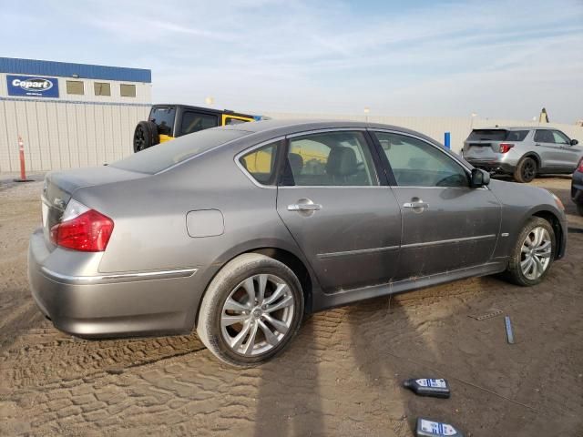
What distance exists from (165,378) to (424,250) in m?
2.05

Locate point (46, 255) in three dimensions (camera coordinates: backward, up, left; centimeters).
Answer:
(-255, -21, 138)

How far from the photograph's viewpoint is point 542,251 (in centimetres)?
436

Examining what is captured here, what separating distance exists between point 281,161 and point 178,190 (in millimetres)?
748

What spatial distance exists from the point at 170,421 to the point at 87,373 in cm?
75

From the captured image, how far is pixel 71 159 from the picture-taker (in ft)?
49.6

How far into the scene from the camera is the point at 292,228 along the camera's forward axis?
2.85 meters

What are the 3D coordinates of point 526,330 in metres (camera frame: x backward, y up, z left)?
(-3.43, -0.84, -1.78)

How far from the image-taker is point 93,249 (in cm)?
234

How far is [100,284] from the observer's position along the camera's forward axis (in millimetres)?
2344

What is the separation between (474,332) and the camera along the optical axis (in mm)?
3365

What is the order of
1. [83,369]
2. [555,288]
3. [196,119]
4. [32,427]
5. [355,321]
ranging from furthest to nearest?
[196,119], [555,288], [355,321], [83,369], [32,427]

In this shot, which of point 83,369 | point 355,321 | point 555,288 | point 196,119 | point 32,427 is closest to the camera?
point 32,427

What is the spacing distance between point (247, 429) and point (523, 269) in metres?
3.17

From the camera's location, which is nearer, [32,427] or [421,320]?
[32,427]

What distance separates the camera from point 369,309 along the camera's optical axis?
3729mm

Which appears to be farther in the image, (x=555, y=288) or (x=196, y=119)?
(x=196, y=119)

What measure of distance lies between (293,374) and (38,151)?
1475cm

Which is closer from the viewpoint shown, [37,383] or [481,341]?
[37,383]

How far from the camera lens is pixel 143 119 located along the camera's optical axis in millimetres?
15633

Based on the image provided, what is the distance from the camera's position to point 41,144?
14.6 m

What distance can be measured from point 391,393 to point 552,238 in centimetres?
279

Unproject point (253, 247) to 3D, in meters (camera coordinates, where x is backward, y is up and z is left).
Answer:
(-2.71, -0.17, 0.23)
